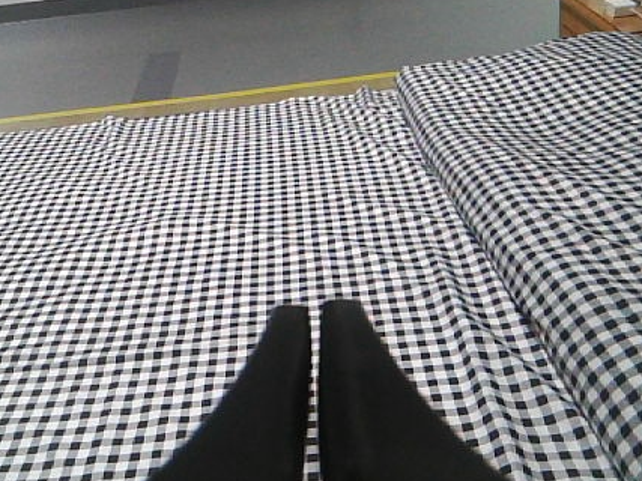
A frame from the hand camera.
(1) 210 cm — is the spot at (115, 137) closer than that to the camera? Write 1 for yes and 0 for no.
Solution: 1
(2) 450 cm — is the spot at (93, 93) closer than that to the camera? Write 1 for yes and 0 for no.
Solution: 1
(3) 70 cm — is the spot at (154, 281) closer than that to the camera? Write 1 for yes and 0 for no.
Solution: 0
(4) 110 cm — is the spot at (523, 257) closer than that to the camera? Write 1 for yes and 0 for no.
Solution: 1
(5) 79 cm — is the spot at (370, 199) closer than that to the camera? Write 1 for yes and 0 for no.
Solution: 0
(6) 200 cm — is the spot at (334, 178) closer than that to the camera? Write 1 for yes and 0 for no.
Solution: 1
